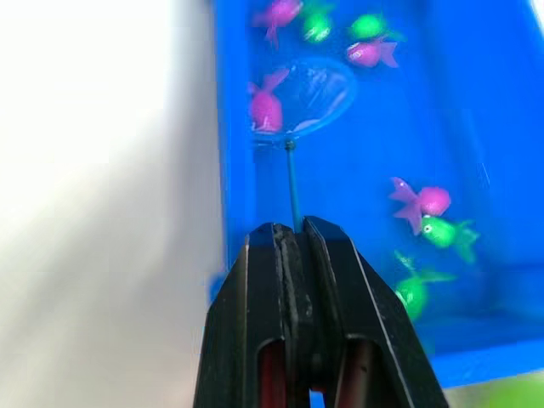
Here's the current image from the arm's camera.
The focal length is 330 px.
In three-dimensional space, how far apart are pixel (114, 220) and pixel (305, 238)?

14.3 cm.

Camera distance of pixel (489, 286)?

18.4 cm.

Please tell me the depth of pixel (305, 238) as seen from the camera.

8.0 cm.

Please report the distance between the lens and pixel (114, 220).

18.6 cm.

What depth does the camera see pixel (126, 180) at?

19.5 cm.

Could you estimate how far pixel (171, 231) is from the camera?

18.7 cm.

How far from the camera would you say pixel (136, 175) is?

19.7 cm.

